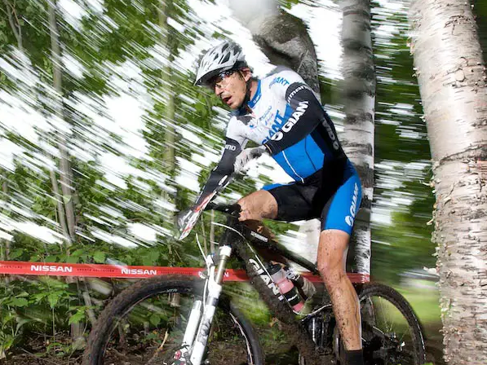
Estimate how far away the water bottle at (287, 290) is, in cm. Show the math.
Opposite edges: (269, 262), (299, 312)
Actual size ≈ 37.3 cm
Apparent size = √((299 − 269)² + (312 − 262)²) = 58 px
Focal length ≈ 510 px
Depth = focal length × actual size ÷ apparent size = 510 × 37.3 ÷ 58 = 328.0 cm
